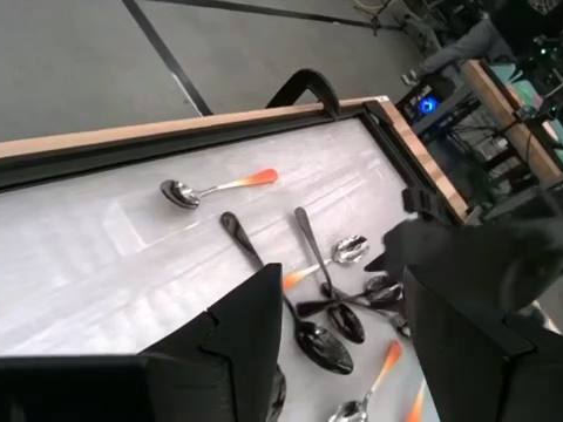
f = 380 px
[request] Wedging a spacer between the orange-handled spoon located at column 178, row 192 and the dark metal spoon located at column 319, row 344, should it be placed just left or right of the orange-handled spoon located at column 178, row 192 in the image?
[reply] Right
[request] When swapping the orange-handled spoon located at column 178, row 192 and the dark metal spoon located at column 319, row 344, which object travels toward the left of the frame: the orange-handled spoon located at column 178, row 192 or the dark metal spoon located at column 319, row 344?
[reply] The dark metal spoon
